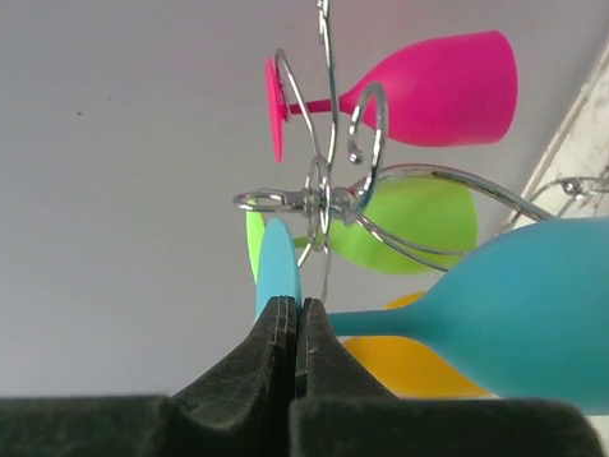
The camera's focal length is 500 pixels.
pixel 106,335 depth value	64cm.
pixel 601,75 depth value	50cm.
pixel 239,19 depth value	43cm.
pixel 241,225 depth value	57cm.
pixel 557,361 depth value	17cm.
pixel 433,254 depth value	36cm.
